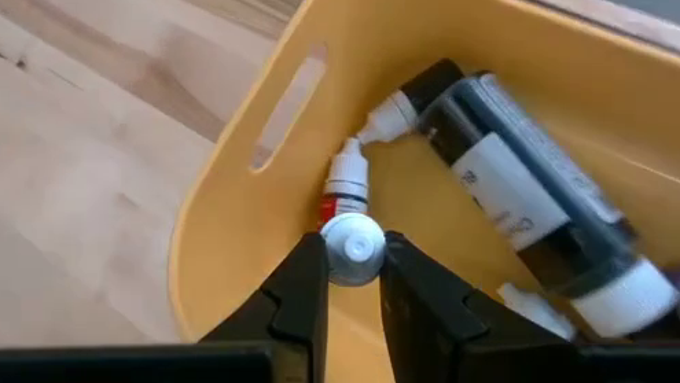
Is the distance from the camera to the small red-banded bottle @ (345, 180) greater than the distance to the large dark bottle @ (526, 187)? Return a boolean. true
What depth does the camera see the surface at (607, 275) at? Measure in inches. Roughly 5.6 inches from the viewpoint.
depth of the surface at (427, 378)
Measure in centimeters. It's 7.2 centimeters away.
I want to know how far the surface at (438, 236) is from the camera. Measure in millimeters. Maybe 181 millimeters.
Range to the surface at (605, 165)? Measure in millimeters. I'd estimate 176 millimeters.
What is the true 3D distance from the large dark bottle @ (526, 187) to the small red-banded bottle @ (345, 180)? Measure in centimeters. Straight line: 6.5 centimeters.
